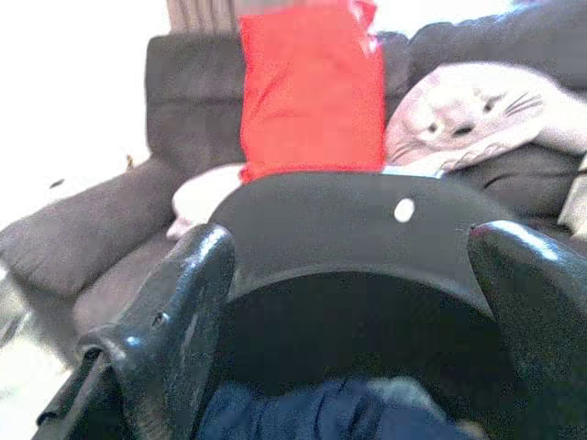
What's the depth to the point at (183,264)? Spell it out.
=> Seven centimetres
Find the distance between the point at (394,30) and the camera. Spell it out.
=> One hundred five centimetres
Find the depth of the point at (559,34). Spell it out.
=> Eighty-nine centimetres
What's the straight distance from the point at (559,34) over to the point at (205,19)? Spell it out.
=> One hundred ten centimetres
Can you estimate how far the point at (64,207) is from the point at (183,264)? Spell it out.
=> One hundred four centimetres
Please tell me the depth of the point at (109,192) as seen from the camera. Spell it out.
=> One hundred two centimetres
